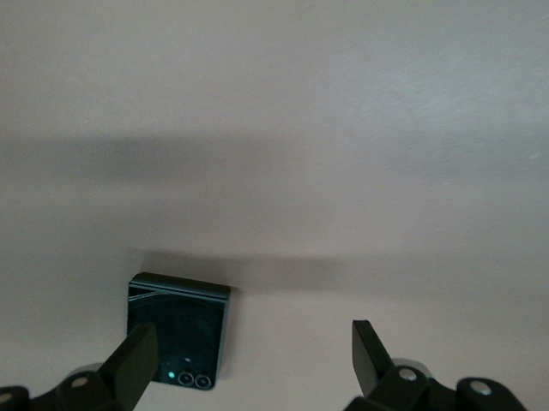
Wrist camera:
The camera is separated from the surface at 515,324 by 23.8 cm.
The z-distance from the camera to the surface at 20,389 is 10.0 cm.
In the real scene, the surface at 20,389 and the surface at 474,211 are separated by 24.7 cm, point to point.
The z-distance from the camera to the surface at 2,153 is 22.7 cm.
